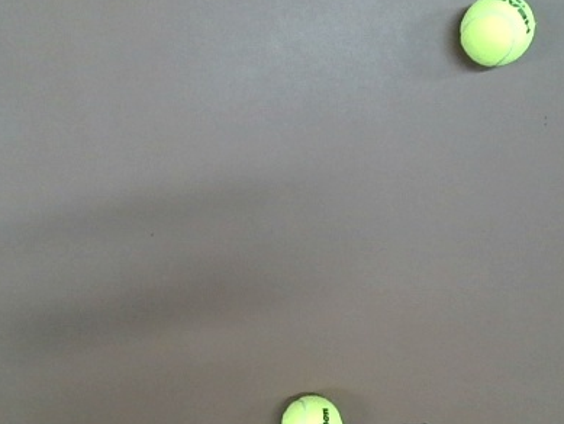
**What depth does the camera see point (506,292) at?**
62.6 centimeters

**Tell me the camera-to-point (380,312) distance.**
62.5 centimeters

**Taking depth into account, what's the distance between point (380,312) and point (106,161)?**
33.8 centimeters

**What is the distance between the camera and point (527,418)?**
65.8 centimeters

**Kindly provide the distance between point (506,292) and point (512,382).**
11.2 centimeters

